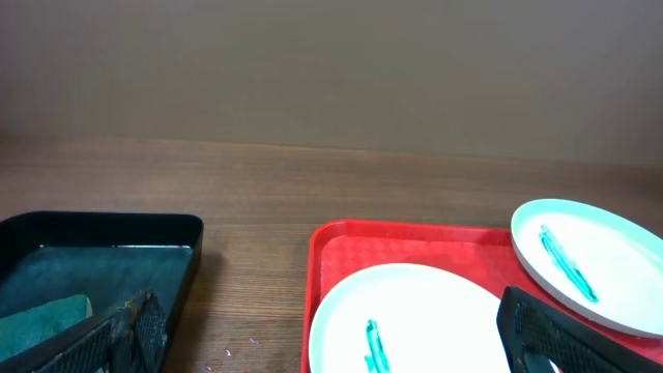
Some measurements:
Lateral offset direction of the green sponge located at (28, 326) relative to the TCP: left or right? The green sponge located at (28, 326)? left.
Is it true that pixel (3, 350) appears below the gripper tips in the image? Yes.
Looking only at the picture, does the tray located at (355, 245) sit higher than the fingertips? Yes.
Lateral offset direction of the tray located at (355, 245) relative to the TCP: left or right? The tray located at (355, 245)? right.
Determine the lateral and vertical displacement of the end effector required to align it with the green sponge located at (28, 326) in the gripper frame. Go 20.7 cm left and 11.4 cm down.
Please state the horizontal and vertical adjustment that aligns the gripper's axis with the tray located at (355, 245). You'd move 2.7 cm right and 15.5 cm down.
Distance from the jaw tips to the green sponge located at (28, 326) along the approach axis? Around 9.1 cm to go.
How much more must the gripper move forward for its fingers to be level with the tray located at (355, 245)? Close to 24.5 cm.
